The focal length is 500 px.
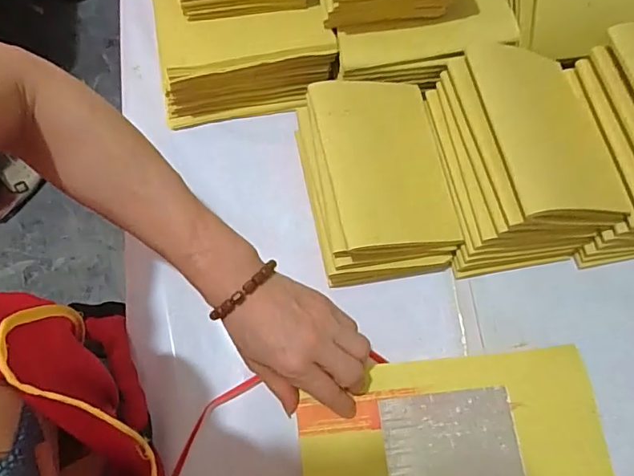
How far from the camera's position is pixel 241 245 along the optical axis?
1.176ft

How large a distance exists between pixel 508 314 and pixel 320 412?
21.5cm

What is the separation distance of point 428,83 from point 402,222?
13.9 cm

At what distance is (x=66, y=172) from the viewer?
12.39 inches

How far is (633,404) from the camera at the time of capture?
0.462 m

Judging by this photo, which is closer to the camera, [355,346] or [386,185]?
[355,346]

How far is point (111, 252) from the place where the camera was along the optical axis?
4.554 feet

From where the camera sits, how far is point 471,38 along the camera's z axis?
1.567 ft

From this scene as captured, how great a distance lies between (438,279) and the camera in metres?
0.481

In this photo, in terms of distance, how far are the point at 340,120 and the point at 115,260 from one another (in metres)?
1.127

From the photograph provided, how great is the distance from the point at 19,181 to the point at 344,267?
4.265ft

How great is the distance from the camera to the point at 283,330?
0.335 m

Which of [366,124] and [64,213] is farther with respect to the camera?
[64,213]

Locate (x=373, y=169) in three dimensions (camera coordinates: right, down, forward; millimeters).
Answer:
(52, -62, 469)

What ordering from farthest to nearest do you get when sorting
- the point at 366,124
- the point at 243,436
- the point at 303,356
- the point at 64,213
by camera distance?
the point at 64,213
the point at 366,124
the point at 243,436
the point at 303,356

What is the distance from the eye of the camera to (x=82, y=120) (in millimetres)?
305

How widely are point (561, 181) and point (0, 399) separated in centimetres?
45.0

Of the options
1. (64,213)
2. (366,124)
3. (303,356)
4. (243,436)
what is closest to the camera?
(303,356)

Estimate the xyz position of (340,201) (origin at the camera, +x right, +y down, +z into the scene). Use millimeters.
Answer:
(20, -33, 455)

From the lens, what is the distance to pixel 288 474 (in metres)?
0.418

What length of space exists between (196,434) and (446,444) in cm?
20.5

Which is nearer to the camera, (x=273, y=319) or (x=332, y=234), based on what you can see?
(x=273, y=319)

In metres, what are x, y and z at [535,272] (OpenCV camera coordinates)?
(0.208, 0.034, 0.493)
